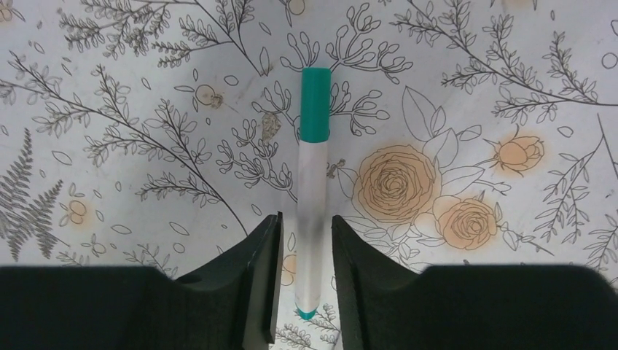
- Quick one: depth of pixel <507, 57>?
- 12.8 cm
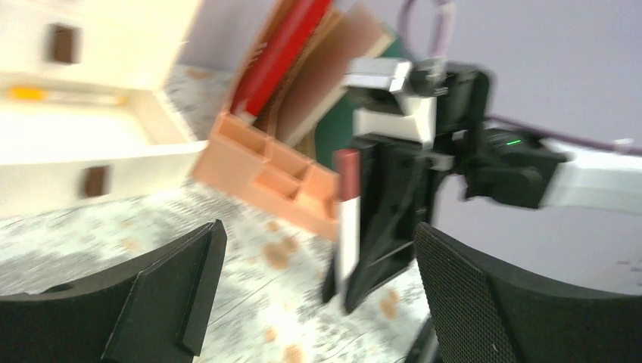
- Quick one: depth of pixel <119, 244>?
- 34.7 cm
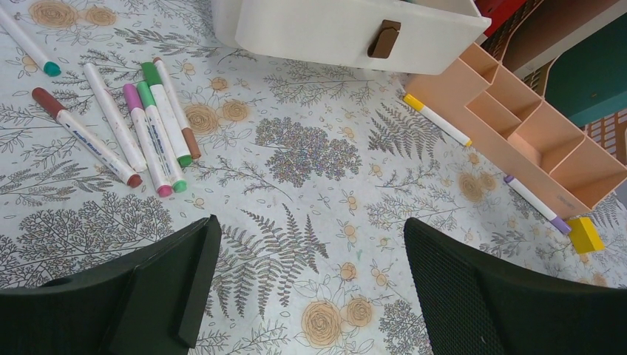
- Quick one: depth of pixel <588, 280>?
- 45.5 cm
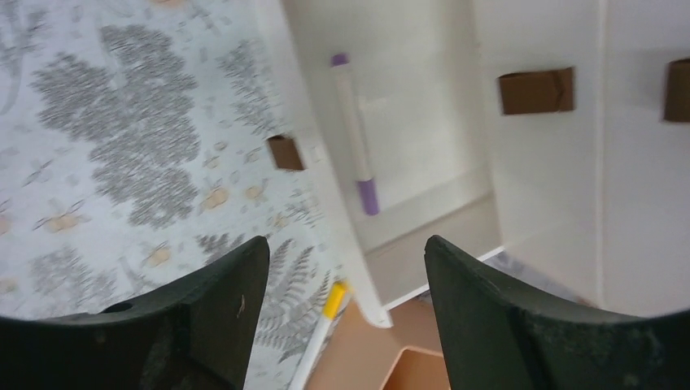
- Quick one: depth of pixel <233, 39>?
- 23.2 cm
